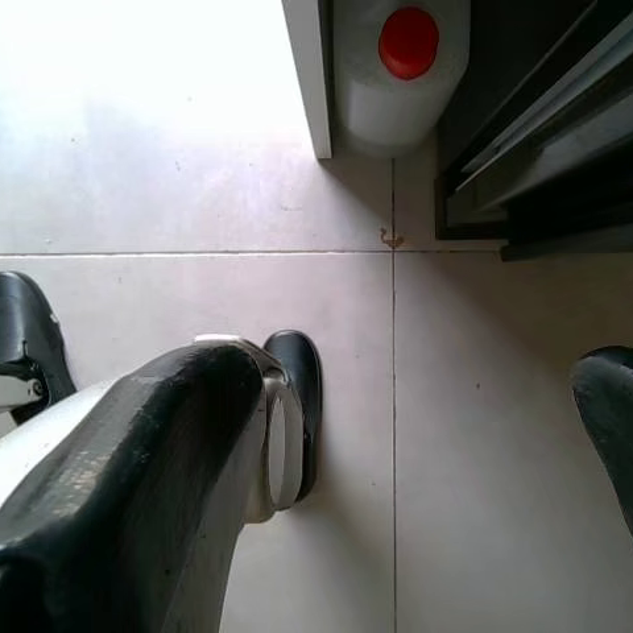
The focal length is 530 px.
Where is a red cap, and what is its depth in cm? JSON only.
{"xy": [397, 60], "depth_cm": 37.1}
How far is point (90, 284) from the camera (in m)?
0.601
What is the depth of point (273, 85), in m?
0.586
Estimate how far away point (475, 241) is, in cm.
60.5
